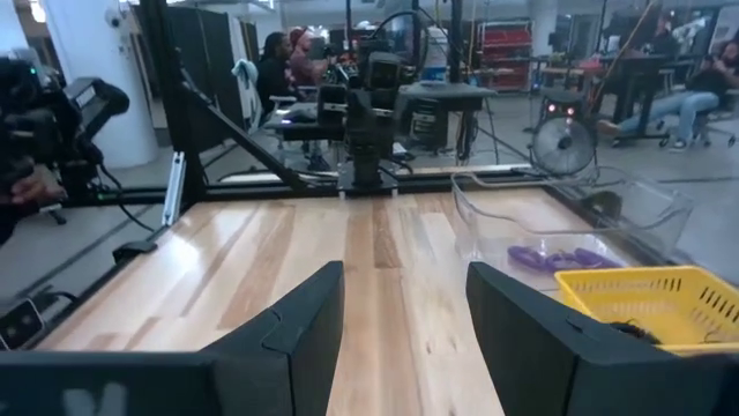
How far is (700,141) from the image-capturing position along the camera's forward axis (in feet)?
12.770

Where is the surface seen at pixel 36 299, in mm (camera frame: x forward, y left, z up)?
(404, 365, -98)

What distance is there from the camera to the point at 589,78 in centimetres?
387.2

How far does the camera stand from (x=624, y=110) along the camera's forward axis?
3826 millimetres

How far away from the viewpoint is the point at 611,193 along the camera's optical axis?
62.8cm

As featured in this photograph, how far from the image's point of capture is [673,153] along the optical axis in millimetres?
3746

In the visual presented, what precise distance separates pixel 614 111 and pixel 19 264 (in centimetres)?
509.0

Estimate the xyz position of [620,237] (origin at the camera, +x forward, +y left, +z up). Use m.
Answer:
(0.478, -0.320, -0.035)

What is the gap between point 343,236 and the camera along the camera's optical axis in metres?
0.609

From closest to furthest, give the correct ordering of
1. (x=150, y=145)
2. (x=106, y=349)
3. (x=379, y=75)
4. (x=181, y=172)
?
(x=106, y=349)
(x=379, y=75)
(x=181, y=172)
(x=150, y=145)

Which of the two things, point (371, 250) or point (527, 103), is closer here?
point (371, 250)

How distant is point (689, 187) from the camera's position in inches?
121.02

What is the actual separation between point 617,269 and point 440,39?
1.284 meters

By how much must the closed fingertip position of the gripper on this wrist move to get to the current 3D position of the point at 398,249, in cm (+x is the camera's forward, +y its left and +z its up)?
(45.2, -3.0, -3.9)

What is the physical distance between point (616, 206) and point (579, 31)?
13.422 feet

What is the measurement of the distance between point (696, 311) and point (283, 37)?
122.21 inches

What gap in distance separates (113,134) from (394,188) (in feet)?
12.736

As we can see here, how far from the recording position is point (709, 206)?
9.011ft

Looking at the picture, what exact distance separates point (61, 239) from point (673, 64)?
17.974 ft

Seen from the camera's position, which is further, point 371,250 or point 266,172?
point 266,172

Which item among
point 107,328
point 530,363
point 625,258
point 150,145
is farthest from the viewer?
point 150,145

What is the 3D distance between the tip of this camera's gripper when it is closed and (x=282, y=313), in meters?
0.046

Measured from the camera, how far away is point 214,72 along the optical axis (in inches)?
133.98

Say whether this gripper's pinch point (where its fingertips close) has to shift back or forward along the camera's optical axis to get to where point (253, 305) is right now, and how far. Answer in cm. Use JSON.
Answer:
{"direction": "forward", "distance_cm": 33.9}

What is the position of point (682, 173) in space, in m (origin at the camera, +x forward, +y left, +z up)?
(3.192, -2.678, 0.312)

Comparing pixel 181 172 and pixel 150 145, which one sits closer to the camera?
pixel 181 172

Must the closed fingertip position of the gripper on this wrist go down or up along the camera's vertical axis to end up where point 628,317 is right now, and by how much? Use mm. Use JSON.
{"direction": "down", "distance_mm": 94}
